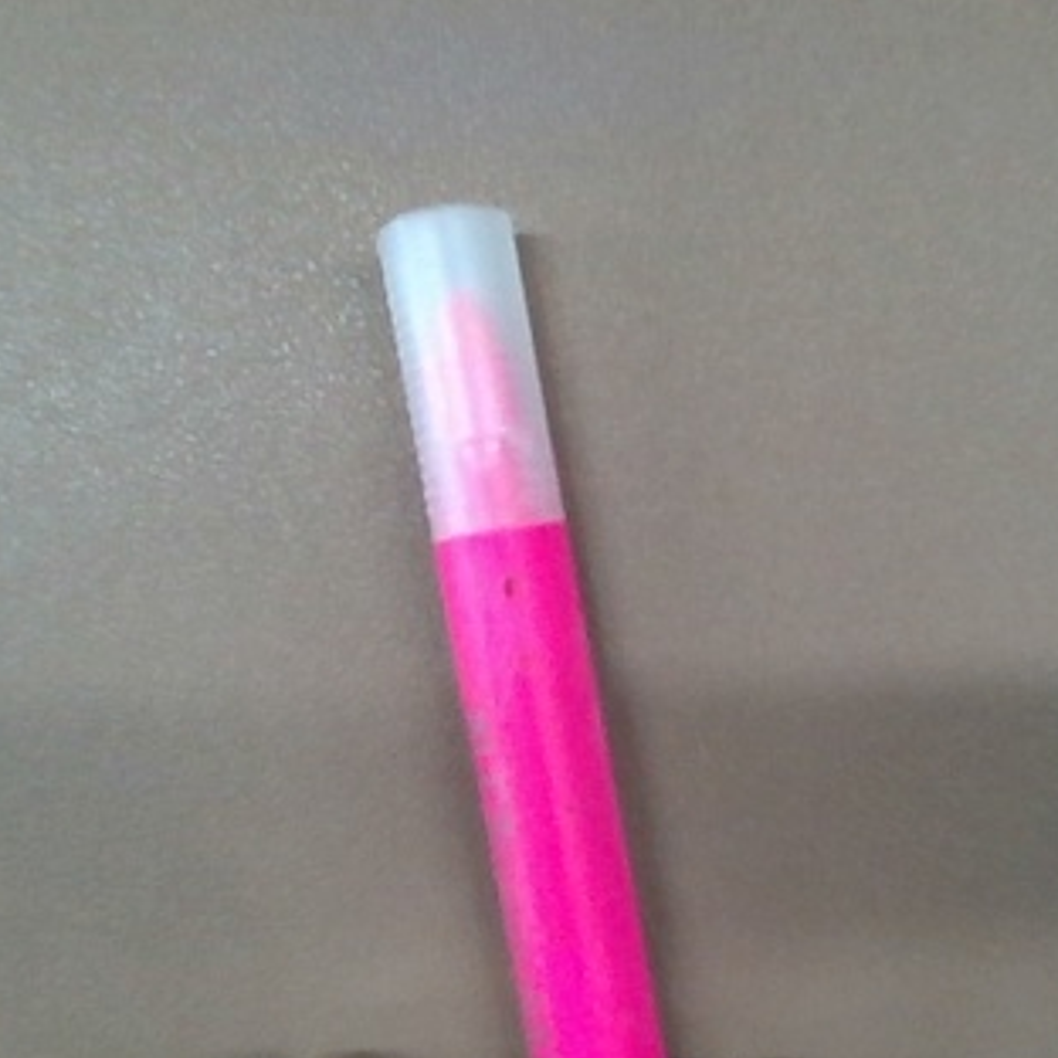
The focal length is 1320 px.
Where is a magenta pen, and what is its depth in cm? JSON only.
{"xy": [503, 557], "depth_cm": 14.6}
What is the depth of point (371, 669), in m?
0.160
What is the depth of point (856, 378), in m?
0.155
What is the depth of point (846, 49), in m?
0.151
